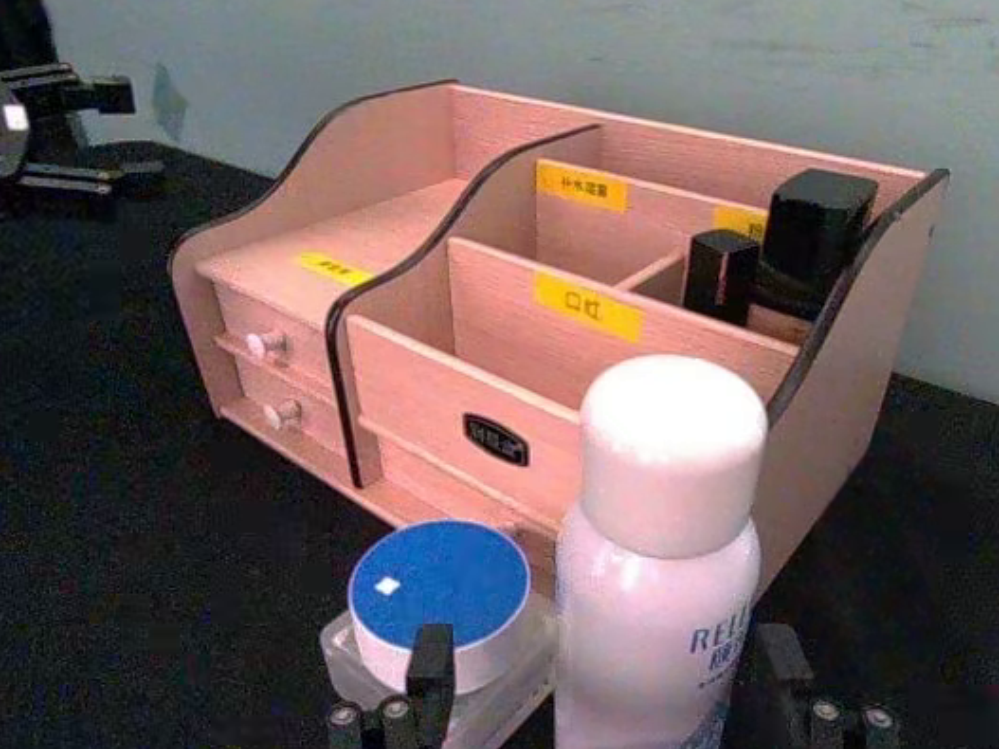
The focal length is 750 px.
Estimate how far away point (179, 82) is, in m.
0.751
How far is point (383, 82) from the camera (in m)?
0.585
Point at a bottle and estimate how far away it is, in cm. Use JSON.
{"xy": [656, 543], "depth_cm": 14.0}
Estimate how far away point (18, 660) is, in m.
0.261
